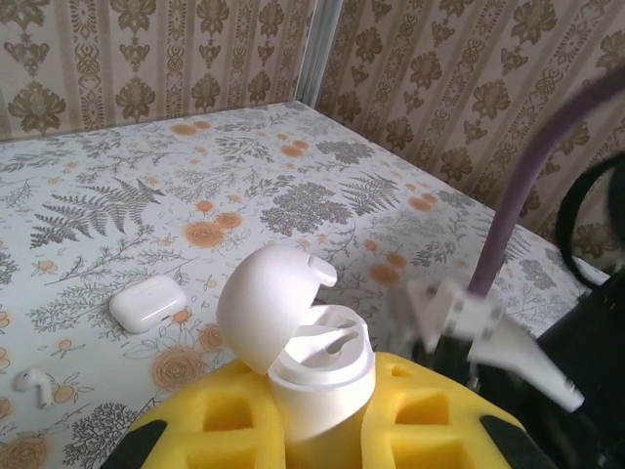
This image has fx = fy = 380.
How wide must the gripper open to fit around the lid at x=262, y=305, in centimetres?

Somewhere near 1.6 centimetres.

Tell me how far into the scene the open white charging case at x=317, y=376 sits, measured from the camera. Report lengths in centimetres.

6.5 centimetres, roughly.

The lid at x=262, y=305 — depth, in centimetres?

It's 6.7 centimetres away.

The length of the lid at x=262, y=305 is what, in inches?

About 0.9 inches.

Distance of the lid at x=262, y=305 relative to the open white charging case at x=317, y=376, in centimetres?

It's about 1.5 centimetres.

